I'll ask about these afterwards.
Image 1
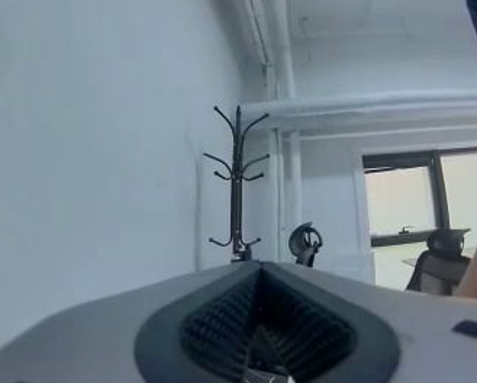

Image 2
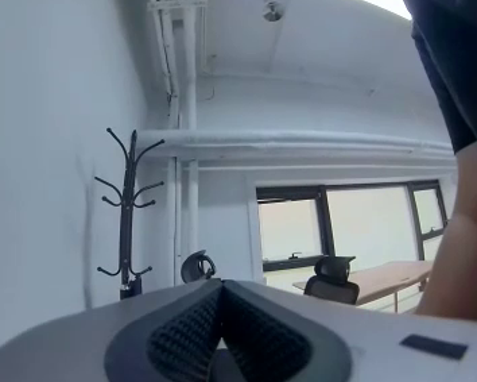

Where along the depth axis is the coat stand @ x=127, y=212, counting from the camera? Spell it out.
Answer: eighty-nine centimetres
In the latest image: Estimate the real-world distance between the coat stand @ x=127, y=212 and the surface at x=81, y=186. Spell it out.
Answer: twenty-eight centimetres
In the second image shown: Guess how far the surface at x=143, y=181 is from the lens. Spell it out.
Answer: one hundred eighty-one centimetres
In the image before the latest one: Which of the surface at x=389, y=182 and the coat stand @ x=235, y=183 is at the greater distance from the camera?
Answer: the surface at x=389, y=182
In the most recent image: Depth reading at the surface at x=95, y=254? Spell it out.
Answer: ninety-five centimetres
